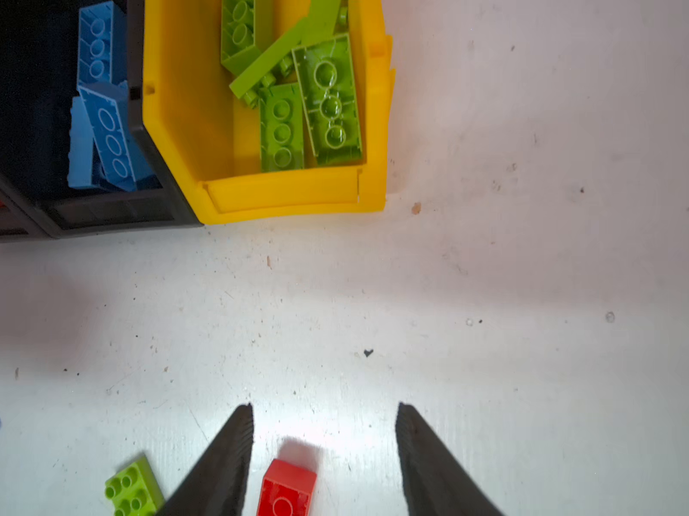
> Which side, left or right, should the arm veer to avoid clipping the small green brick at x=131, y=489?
right
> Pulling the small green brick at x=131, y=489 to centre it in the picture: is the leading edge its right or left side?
right
